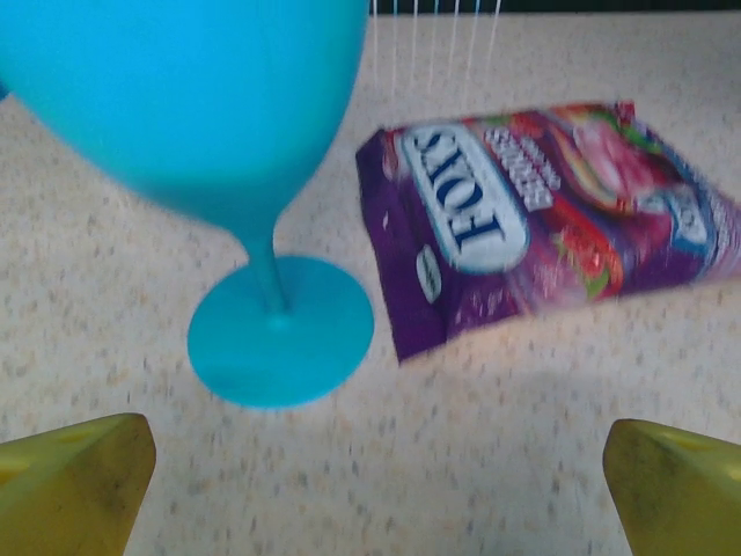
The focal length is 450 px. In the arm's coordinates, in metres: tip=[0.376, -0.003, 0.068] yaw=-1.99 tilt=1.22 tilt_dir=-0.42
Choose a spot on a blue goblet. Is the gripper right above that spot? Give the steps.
Blue goblet: pixel (206, 103)
Where the gripper would land: (377, 521)
Gap right in the picture ≈ -0.029 m
Gap up in the picture ≈ 0.035 m
Picture right, in the arm's axes = (cos(yaw), sin(yaw)) = (cos(-1.99), sin(-1.99)) = (-0.407, -0.913)
Picture up, in the arm's axes = (-sin(yaw), cos(yaw)) = (0.913, -0.407)
Move = gap right × picture right + gap up × picture up = -0.029 × (-0.407, -0.913) + 0.035 × (0.913, -0.407) = (0.044, 0.012) m
Target = tip + move = (0.376, -0.003) + (0.044, 0.012) = (0.420, 0.009) m
Length of the move = √(0.044² + 0.012²) = 0.046 m
Lined up (within 0.02 m)? 0.046 ≥ 0.02, so no
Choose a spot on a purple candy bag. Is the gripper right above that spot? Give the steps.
Purple candy bag: pixel (500, 217)
Where the gripper would land: (377, 521)
Gap right in the picture ≈ 0.050 m
Gap up in the picture ≈ 0.103 m
Picture right, in the arm's axes = (cos(yaw), sin(yaw)) = (cos(-1.99), sin(-1.99)) = (-0.407, -0.913)
Picture up, in the arm's axes = (-sin(yaw), cos(yaw)) = (0.913, -0.407)
Move = gap right × picture right + gap up × picture up = 0.050 × (-0.407, -0.913) + 0.103 × (0.913, -0.407) = (0.074, -0.088) m
Target = tip + move = (0.376, -0.003) + (0.074, -0.088) = (0.450, -0.091) m
Length of the move = √(0.074² + (-0.088)²) = 0.115 m
Lined up (within 0.02 m)? 0.115 ≥ 0.02, so no
